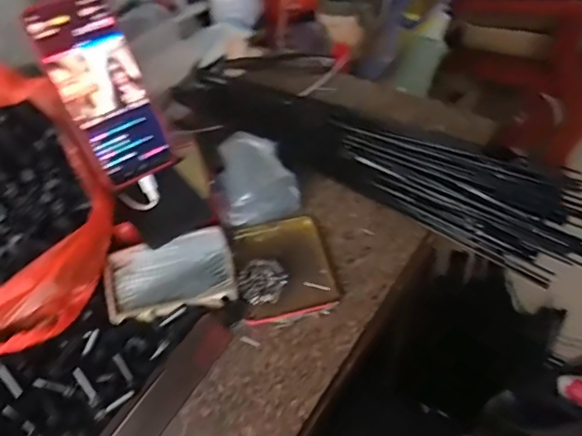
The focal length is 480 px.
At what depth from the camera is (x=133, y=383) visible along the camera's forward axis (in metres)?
0.44

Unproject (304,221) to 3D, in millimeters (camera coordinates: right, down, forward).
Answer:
(16, 6, 562)

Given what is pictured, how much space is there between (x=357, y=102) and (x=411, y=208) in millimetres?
205

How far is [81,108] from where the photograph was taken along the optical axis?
1.470ft

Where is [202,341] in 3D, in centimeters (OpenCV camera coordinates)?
(-8.9, 12.4, 47.0)

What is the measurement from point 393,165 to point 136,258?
312 millimetres

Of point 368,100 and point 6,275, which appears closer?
point 6,275

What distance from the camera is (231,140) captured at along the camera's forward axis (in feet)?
1.93

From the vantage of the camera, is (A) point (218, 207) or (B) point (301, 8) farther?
(B) point (301, 8)

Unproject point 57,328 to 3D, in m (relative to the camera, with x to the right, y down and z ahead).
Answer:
(-0.208, 0.099, 0.417)

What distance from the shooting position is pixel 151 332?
46.0 centimetres

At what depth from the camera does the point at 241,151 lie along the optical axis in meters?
0.57

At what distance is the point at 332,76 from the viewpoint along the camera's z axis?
0.73 metres

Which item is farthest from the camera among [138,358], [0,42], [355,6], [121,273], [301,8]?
[301,8]

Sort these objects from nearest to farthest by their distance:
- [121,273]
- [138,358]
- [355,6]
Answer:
[138,358] < [121,273] < [355,6]

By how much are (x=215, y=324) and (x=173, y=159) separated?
0.574 ft

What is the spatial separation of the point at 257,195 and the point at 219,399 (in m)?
0.22

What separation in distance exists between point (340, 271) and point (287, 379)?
134mm

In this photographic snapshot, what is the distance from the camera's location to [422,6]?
1.09 m

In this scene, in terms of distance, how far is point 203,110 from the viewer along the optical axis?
696 millimetres

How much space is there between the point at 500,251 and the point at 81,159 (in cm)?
44.0

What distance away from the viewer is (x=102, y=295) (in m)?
0.48

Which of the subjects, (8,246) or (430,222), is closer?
(8,246)
